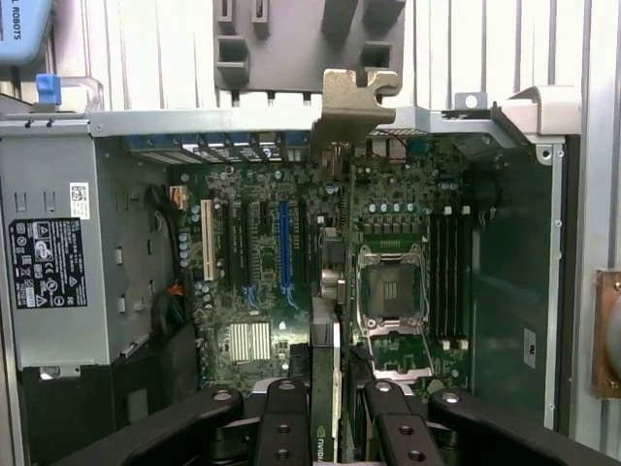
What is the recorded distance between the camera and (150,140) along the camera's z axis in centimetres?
29.6

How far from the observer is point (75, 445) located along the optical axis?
0.921 ft

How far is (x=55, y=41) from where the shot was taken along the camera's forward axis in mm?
412

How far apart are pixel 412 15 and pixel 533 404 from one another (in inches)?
15.99

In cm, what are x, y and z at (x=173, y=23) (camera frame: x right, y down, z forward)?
(-14.9, -23.4, 41.3)

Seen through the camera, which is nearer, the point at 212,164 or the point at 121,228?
the point at 121,228

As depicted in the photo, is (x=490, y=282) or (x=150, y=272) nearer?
(x=150, y=272)

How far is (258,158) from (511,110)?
22.5 cm

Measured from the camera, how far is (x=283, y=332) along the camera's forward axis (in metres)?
0.42

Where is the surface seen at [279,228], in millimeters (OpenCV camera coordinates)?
(-32, -10, 414)

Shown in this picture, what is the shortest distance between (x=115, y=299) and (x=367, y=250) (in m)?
0.25

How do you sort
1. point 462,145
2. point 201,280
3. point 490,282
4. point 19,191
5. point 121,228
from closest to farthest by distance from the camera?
point 19,191
point 121,228
point 462,145
point 490,282
point 201,280

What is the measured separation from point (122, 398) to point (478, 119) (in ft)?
1.11

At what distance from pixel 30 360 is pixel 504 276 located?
40.0 centimetres

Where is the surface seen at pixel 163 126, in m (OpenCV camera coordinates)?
(-0.099, -0.075, 0.258)

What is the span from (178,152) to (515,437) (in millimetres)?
309

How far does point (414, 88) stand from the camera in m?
0.43

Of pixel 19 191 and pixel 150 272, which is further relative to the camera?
pixel 150 272

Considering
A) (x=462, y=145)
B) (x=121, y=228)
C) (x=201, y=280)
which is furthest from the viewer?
(x=201, y=280)

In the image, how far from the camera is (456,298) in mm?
425

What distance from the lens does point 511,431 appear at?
8.5cm

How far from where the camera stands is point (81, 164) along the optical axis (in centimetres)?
26.3

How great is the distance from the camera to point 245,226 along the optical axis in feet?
1.36
